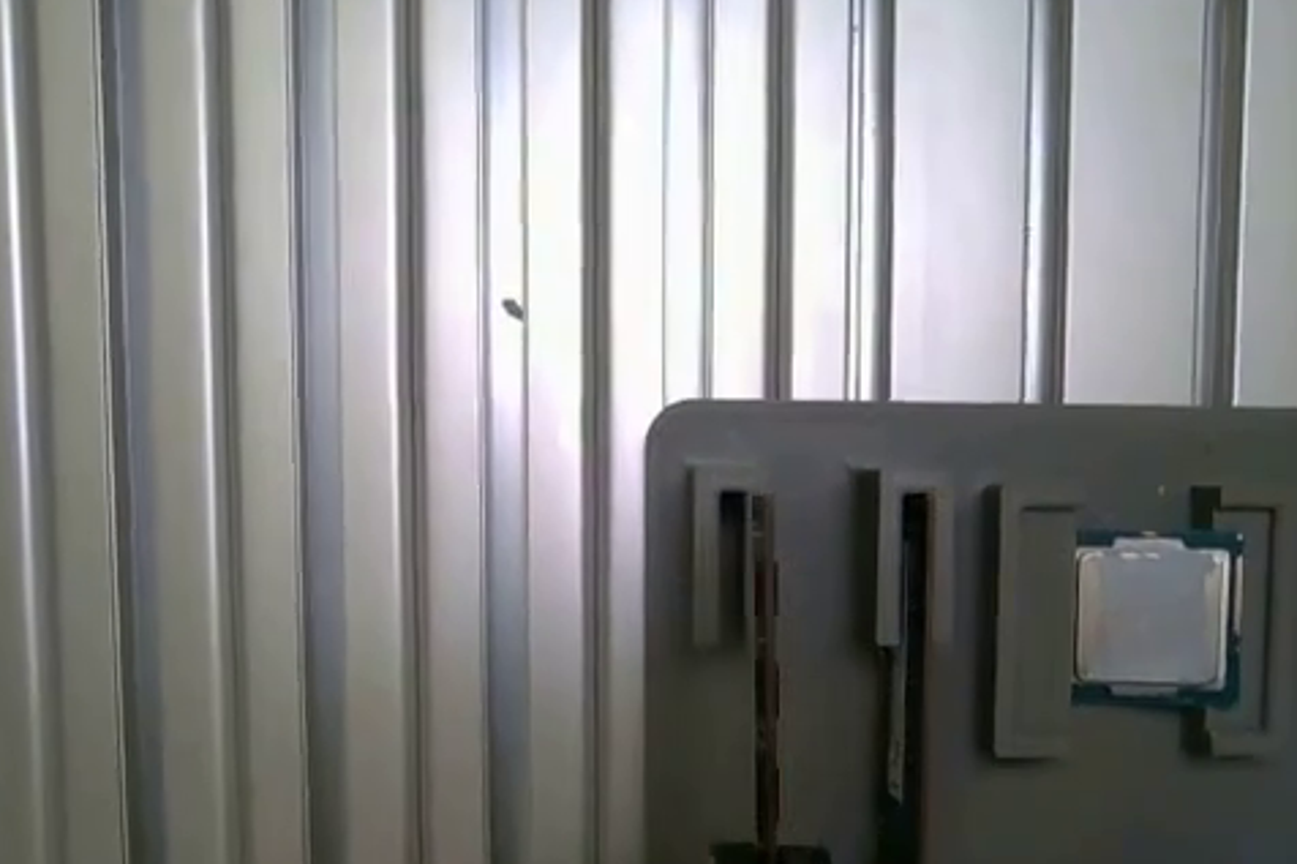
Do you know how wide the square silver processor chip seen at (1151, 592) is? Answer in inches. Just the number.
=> 1.2
